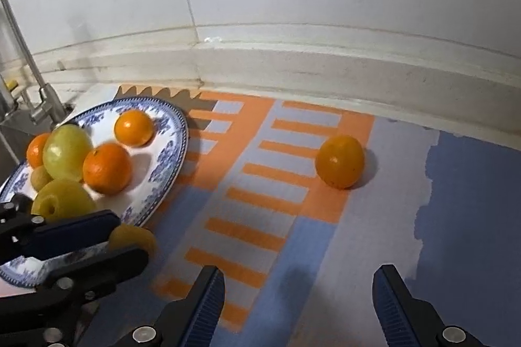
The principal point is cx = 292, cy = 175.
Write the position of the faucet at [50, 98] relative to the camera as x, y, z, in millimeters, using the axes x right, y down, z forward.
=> (-332, -115, 327)
